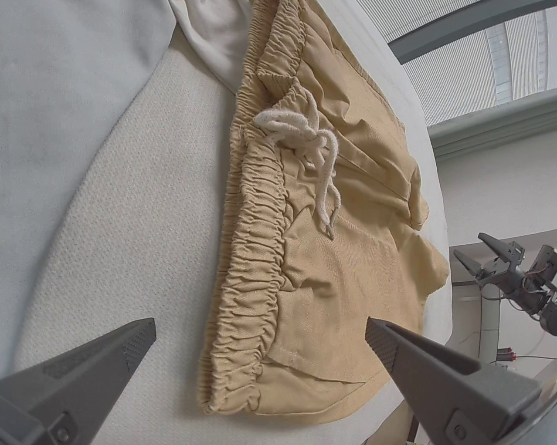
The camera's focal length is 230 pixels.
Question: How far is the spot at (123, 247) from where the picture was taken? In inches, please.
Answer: 3.2

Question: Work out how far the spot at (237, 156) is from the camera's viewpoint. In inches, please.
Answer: 4.7

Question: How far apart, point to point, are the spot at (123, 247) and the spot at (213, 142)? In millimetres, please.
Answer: 76

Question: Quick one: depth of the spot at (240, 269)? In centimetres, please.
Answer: 10.2

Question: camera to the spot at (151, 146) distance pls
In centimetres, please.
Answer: 9.5

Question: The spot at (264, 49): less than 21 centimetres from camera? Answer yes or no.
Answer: yes

